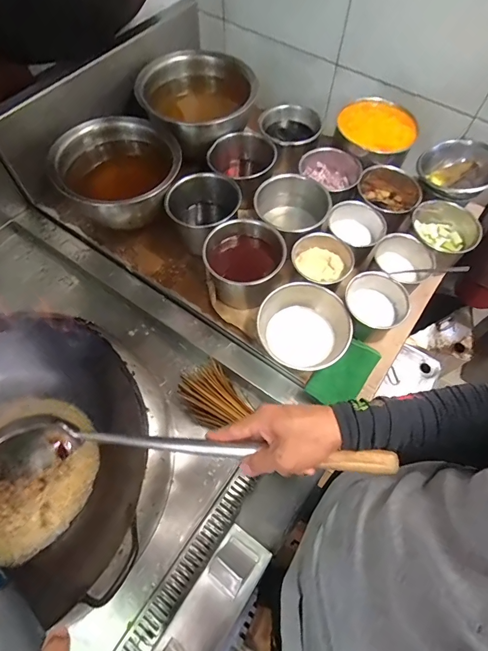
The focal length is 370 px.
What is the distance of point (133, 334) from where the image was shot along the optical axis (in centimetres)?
84.1

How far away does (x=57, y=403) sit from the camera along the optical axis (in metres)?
0.665

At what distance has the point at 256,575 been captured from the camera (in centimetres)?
57.6

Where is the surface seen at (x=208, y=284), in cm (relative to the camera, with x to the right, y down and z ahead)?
(-7.3, -8.5, 77.8)

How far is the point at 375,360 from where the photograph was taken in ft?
2.324

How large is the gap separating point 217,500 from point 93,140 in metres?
0.766

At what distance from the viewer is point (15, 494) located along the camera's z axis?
24.08 inches

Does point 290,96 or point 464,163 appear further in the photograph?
point 290,96

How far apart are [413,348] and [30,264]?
114.4cm

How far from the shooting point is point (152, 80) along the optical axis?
89.4cm

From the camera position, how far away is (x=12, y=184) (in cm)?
85.3

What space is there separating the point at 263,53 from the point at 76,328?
106.2 centimetres

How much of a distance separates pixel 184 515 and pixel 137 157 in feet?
2.508

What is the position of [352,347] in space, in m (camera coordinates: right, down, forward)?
(0.206, 0.041, 0.712)

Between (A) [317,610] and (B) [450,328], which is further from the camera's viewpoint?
(B) [450,328]

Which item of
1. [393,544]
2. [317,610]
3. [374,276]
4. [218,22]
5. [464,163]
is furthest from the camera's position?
[218,22]

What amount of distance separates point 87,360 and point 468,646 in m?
0.632

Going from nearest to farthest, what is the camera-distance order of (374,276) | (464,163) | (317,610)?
(317,610), (374,276), (464,163)

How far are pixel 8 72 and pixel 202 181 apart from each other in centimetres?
56.0

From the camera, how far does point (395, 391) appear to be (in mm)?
1175

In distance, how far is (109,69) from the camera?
0.852 meters

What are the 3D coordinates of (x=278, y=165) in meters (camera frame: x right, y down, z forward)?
(0.082, -0.379, 0.887)
